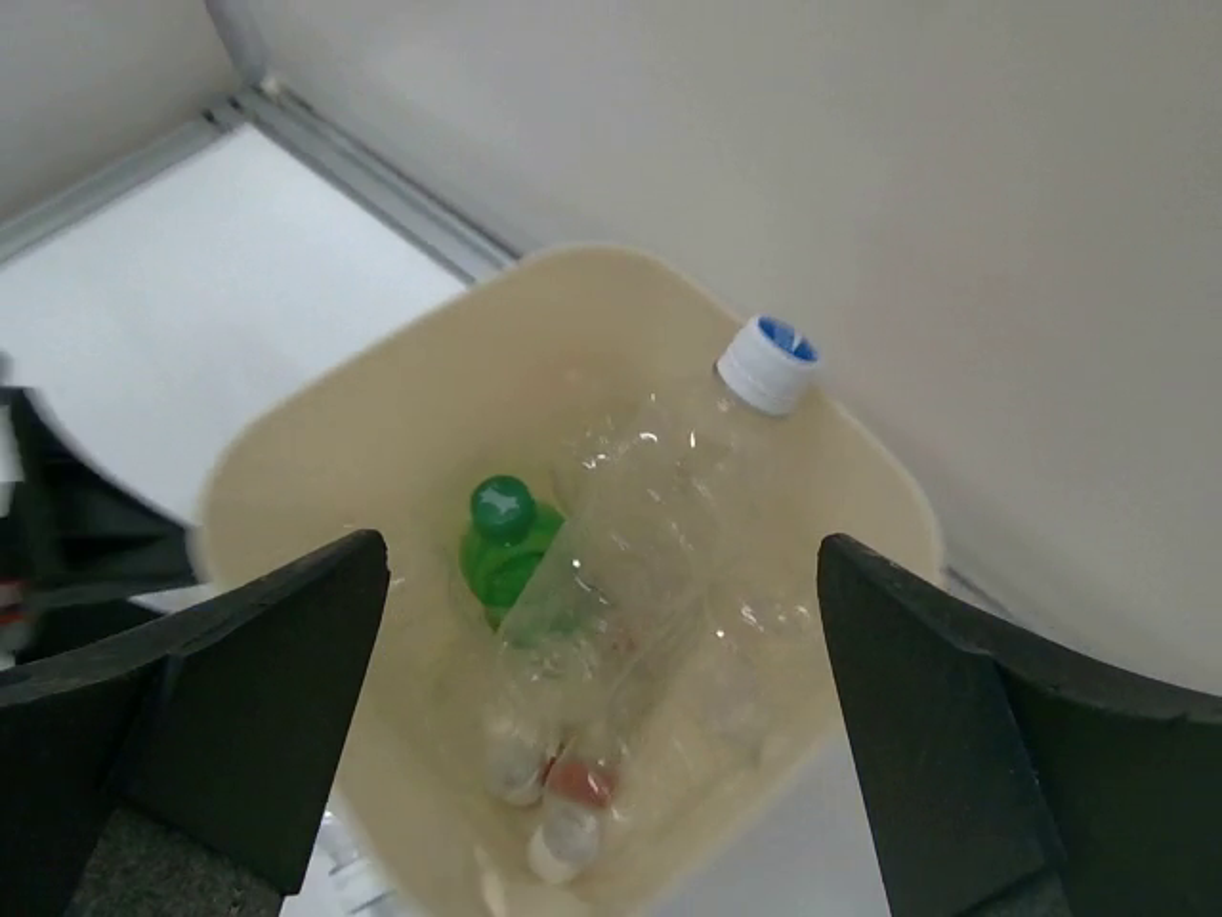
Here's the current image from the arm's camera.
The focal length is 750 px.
(1) I'm wondering whether the green bottle is less wide than 2 cm.
Solution: Nope.
(2) How far is the bin seen at (472,392) located from the green bottle seen at (510,530)? [centimeters] Just the number.
Solution: 7.0
